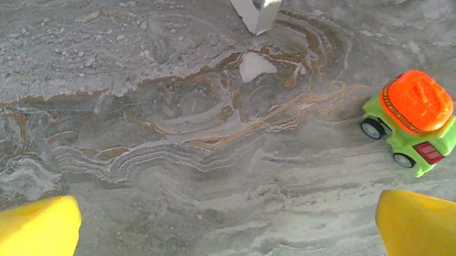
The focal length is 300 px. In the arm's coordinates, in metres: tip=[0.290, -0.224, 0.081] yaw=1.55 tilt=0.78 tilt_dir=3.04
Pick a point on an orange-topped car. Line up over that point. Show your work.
Orange-topped car: at (412, 110)
Spot straight below the gripper: (215, 205)
Offset right in the image ≈ 0.091 m
Offset up in the image ≈ 0.042 m
Image right, in the arm's axes = (cos(yaw), sin(yaw)) = (cos(1.55), sin(1.55)) = (0.021, 1.000)
Image up, in the arm's axes = (-sin(yaw), cos(yaw)) = (-1.000, 0.021)
Move = offset right · image right + offset up · image up = 0.091 · (0.021, 1.000) + 0.042 · (-1.000, 0.021) = (-0.040, 0.092) m
Goal = tip + move = (0.290, -0.224) + (-0.040, 0.092) = (0.250, -0.132) m
Distance to move = √((-0.040)² + 0.092²) = 0.100 m
Lined up already (within 0.02 m)? 0.100 ≥ 0.02, so no
